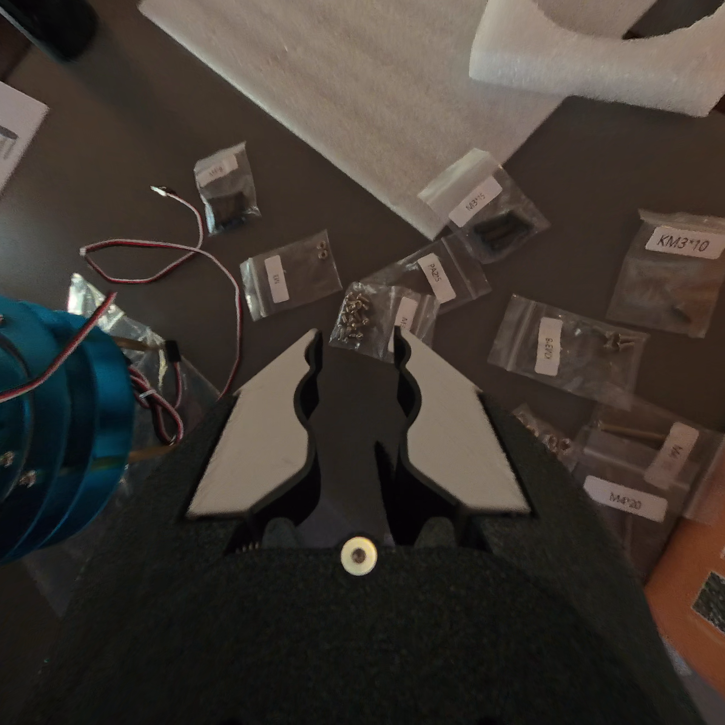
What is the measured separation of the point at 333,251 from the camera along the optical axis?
7.27 inches

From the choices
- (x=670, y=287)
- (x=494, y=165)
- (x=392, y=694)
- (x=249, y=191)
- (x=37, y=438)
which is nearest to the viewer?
(x=392, y=694)

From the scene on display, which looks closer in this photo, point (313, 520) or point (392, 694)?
point (392, 694)

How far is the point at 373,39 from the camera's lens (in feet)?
0.631

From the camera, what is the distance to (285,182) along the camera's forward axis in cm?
19.7

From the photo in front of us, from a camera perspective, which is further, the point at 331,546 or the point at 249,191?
the point at 249,191

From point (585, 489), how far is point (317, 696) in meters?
0.149

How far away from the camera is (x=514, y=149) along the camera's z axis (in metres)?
0.166

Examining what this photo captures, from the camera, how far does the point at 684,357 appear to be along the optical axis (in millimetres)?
140

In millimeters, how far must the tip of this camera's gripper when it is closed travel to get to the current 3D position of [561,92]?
170

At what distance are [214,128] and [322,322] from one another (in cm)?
16.6

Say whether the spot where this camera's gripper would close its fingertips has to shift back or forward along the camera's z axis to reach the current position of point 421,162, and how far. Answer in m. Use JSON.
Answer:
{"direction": "forward", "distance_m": 0.024}

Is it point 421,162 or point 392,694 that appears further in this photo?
point 421,162

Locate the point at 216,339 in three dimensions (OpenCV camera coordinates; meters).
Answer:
(-0.094, -0.015, 0.195)

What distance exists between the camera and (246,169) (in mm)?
204

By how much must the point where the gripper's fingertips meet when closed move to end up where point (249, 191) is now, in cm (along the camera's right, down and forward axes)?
(-7.4, -9.9, 5.0)

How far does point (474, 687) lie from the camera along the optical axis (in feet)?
0.127

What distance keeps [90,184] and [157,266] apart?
10.0 centimetres

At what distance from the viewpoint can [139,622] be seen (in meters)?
0.044

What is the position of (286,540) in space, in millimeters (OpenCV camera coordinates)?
(-14, 33, 57)

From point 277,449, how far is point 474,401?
5.7 centimetres

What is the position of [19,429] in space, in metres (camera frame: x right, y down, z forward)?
(-0.138, 0.027, 0.123)

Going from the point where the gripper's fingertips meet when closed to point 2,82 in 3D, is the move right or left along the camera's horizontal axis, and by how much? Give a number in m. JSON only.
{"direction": "left", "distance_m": 0.318}

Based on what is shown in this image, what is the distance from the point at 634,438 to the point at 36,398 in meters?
0.257

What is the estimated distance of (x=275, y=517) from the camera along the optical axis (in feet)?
0.216

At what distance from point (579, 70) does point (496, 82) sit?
0.040 m

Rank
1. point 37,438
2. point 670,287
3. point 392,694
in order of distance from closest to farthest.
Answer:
1. point 392,694
2. point 37,438
3. point 670,287
